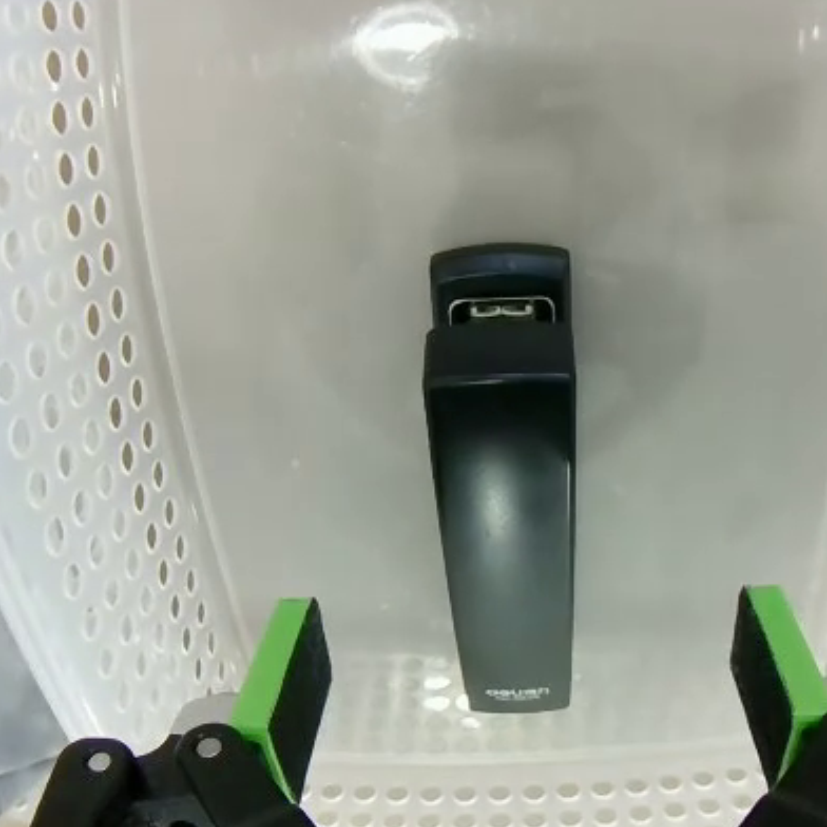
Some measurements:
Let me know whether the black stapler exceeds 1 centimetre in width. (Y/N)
Y.
